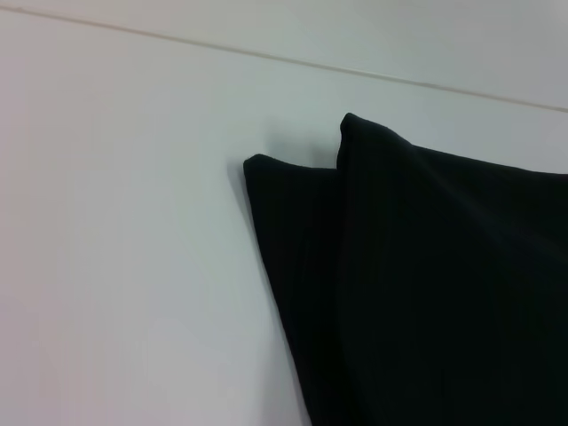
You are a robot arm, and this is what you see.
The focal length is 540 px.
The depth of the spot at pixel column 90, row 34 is twelve inches.
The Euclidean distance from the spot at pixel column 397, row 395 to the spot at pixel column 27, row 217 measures seven inches.
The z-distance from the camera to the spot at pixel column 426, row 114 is fifteen inches.
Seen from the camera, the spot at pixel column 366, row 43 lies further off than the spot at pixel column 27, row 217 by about seven inches.
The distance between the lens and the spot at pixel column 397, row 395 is nine inches.
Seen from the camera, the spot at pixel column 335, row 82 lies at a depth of fourteen inches.
